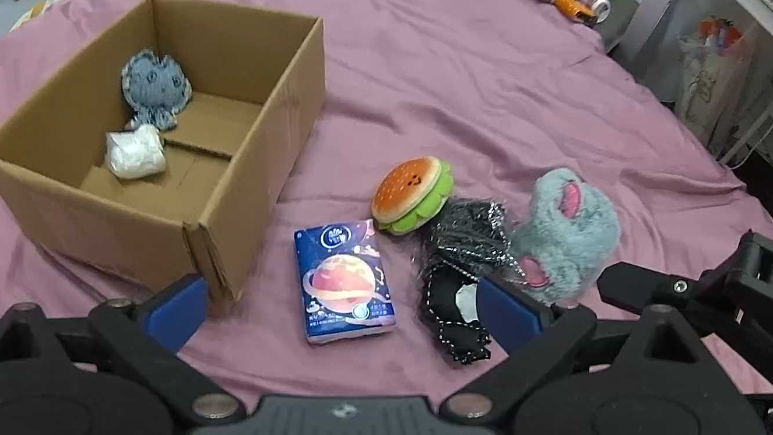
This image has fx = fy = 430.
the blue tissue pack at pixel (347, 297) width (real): 49 millimeters
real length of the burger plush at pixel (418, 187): 63 millimeters
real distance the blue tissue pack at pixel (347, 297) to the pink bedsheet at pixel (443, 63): 281 millimeters
